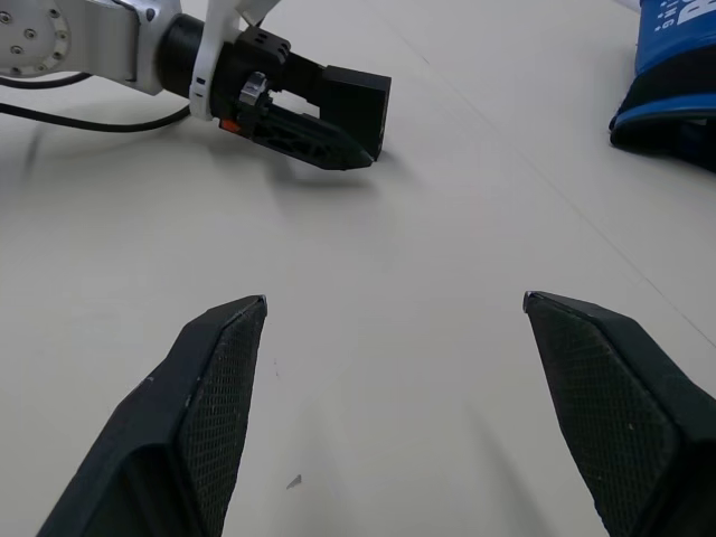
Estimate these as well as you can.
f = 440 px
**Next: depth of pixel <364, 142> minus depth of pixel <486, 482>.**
About 12.0 cm.

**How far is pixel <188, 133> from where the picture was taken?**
About 29.9 cm.

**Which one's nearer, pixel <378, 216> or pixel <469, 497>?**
Pixel <469, 497>.

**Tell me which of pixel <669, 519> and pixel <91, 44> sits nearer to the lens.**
Pixel <669, 519>.

